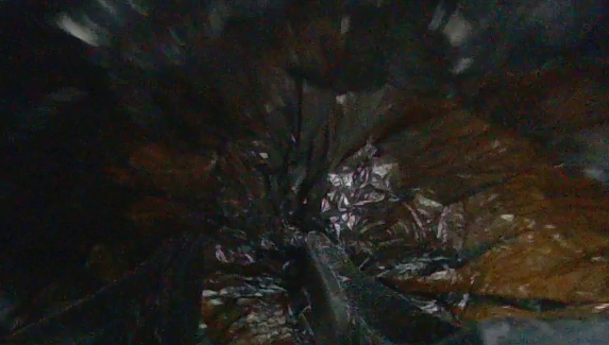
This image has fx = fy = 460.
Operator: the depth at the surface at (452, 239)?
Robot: Estimated at 14.4 cm.
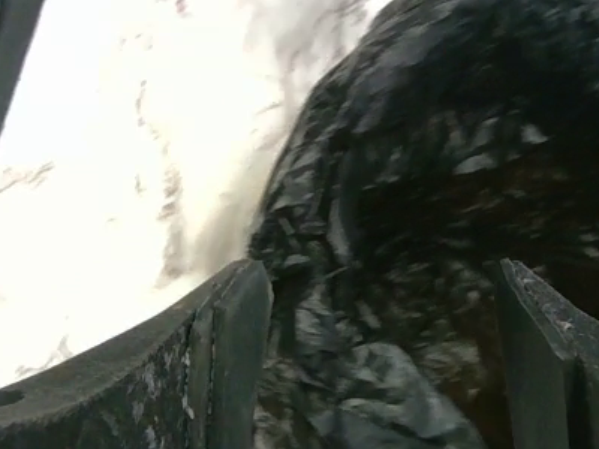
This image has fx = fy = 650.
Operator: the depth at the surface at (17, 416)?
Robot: Estimated at 6.7 cm.
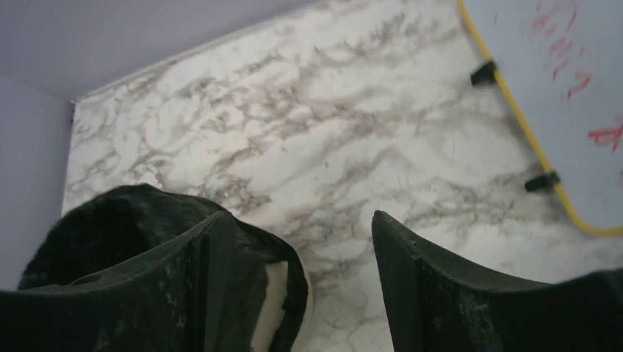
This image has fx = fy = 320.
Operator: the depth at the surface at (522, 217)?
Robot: Estimated at 36.9 cm.
